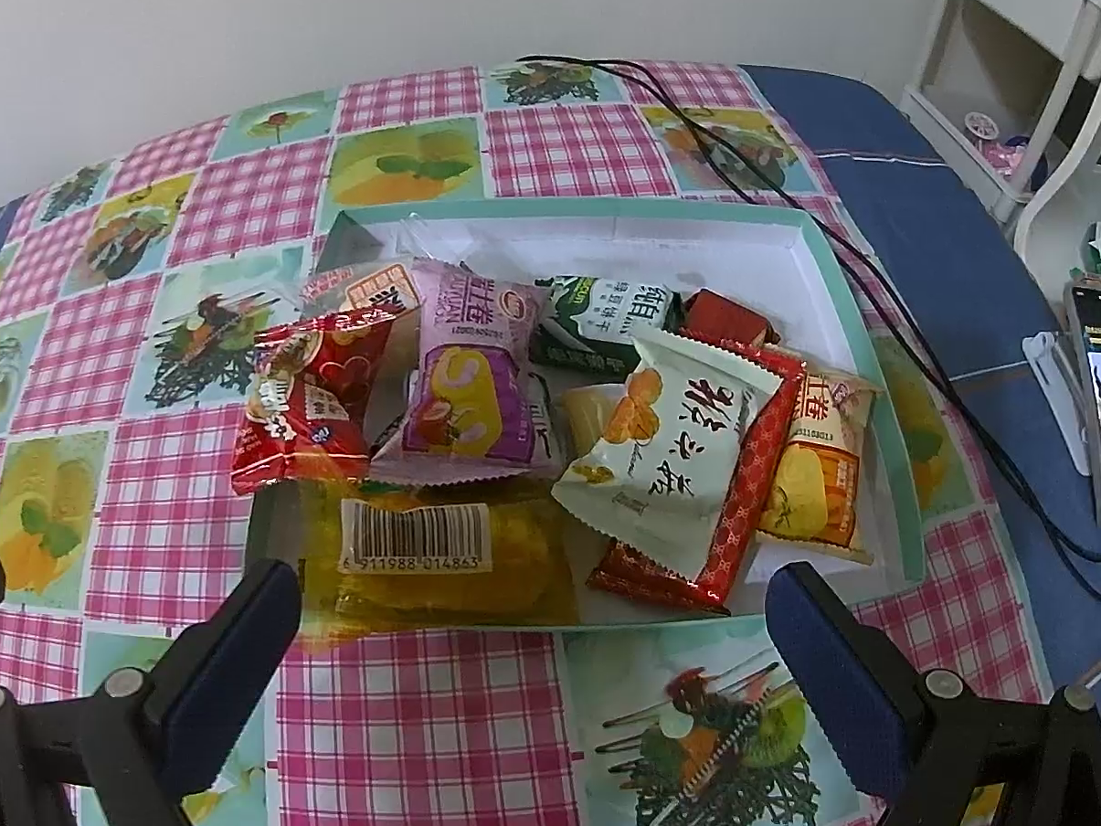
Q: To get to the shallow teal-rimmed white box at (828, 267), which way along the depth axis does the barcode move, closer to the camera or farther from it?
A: farther
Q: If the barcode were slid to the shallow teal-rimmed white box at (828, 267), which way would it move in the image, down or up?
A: up
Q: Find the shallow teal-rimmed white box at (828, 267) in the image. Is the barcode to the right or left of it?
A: left
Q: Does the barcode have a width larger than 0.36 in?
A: yep
